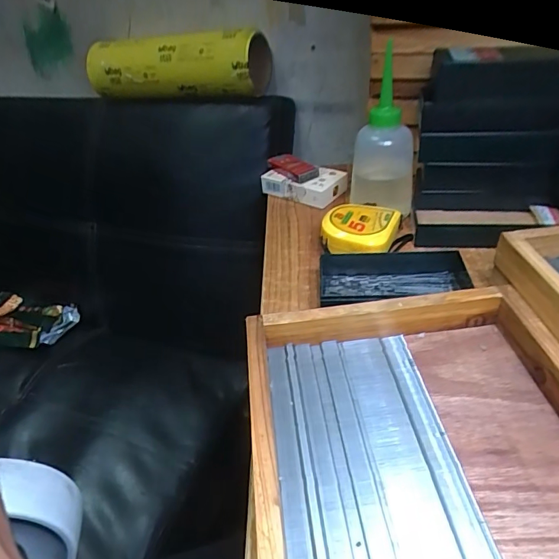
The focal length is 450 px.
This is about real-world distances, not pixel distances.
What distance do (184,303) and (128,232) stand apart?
24.2 cm

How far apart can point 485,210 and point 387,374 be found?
260 millimetres

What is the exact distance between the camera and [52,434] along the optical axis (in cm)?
72.1

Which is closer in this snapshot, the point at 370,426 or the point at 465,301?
the point at 370,426

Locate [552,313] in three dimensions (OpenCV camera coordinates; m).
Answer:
(0.179, 0.022, 0.295)

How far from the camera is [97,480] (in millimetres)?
666

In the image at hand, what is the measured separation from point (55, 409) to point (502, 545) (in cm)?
73.1

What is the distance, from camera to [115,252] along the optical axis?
0.931 m

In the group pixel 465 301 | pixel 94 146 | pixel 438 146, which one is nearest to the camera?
pixel 465 301

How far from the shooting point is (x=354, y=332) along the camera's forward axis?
1.115 ft

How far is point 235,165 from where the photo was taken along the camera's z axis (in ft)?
2.780

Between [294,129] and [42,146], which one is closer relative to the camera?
[294,129]

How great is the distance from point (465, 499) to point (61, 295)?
3.622ft

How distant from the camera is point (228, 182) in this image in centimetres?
80.4

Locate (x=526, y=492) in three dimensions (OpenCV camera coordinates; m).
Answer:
(0.134, 0.116, 0.244)

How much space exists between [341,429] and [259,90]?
2.199 ft

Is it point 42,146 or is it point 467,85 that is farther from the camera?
point 42,146

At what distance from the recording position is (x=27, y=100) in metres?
1.029

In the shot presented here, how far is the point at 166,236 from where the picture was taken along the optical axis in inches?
33.23

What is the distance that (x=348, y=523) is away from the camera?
0.236 m

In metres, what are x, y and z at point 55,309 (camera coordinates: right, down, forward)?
(-0.481, 0.065, 0.965)

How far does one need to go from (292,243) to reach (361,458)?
0.824 feet

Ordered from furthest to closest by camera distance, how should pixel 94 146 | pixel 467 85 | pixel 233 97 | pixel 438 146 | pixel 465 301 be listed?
pixel 94 146 → pixel 233 97 → pixel 438 146 → pixel 467 85 → pixel 465 301
